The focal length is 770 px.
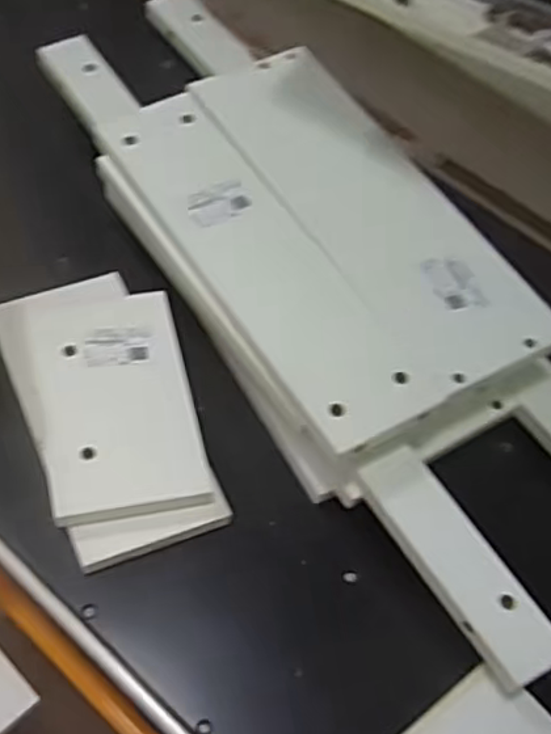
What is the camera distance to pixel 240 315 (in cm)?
63.9

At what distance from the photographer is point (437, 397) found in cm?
60.8

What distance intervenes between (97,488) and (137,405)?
0.258ft

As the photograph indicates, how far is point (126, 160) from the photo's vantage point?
723mm

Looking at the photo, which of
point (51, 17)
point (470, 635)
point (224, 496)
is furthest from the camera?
point (51, 17)

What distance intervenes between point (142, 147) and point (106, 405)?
25.0cm

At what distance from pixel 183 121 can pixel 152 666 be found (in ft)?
1.60

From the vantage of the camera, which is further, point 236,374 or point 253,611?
point 236,374

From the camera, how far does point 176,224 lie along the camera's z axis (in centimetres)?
68.1

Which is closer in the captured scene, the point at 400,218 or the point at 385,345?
the point at 385,345

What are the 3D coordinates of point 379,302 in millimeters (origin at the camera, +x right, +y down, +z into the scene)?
(84, -50, 674)

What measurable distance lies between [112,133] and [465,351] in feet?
1.24

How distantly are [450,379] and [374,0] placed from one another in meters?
0.31

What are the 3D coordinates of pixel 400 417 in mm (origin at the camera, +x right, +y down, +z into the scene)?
(93, 40, 597)

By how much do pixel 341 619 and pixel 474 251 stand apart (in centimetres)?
32.9

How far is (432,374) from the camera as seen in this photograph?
0.62 m

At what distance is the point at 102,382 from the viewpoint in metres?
0.63

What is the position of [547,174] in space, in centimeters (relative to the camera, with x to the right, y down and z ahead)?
(38.9, -26.7, 125.0)

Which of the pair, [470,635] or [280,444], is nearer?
[470,635]

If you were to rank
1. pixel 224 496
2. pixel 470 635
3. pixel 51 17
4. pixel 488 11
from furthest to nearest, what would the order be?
1. pixel 51 17
2. pixel 488 11
3. pixel 224 496
4. pixel 470 635

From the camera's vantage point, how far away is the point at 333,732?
55.6 cm

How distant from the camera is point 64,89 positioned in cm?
82.3

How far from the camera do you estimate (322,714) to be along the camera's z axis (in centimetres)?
56.0
